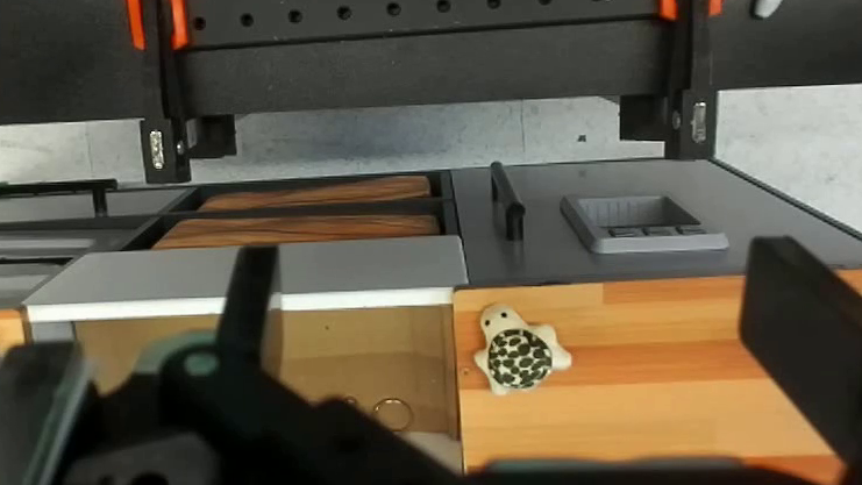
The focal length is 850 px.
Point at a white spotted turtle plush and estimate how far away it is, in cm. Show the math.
Pixel: (526, 352)
Edges: (493, 306), (537, 384)
Apparent size = sqrt((537 - 493)**2 + (384 - 306)**2) = 90 px
Physical size ~ 6.4 cm
Distance from the camera = focal length * physical size / apparent size = 850 * 6.4 / 90 = 60.4 cm
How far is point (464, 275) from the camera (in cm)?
69.6
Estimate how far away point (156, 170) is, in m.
0.442
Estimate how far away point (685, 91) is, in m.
0.425
